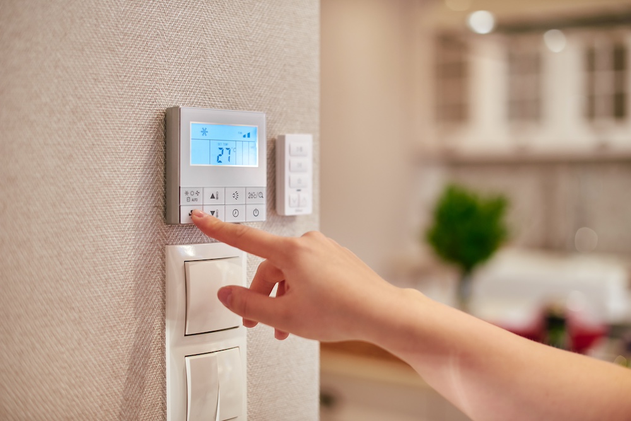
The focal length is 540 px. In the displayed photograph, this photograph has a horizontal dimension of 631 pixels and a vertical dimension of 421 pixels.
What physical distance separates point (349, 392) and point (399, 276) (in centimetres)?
192

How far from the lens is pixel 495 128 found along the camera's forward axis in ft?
12.1

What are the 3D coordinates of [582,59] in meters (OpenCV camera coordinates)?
(1.70, -0.96, 3.45)

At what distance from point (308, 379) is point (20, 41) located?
0.51 metres

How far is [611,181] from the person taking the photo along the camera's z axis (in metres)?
3.65

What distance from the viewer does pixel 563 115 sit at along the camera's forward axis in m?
3.47

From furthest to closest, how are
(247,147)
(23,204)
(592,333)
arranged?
1. (592,333)
2. (247,147)
3. (23,204)

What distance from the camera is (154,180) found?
558mm

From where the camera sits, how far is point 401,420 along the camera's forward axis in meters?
1.89

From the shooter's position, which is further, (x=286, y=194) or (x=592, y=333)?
(x=592, y=333)

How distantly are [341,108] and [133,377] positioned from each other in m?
2.92

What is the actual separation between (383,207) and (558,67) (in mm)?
1433

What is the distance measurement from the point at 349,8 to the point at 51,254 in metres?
3.15

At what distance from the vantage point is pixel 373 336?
48 centimetres

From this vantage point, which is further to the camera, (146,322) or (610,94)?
(610,94)

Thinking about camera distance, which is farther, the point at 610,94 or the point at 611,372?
the point at 610,94

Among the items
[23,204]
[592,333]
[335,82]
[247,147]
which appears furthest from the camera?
[335,82]

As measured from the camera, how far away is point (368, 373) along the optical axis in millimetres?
1881

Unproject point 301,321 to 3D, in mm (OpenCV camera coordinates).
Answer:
(-13, 98, 479)

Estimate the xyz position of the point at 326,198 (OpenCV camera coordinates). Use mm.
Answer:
(68, -76, 3332)

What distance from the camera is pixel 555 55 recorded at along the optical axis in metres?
3.46

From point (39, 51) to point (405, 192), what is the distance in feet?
12.0

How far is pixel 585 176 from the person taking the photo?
3.71 meters
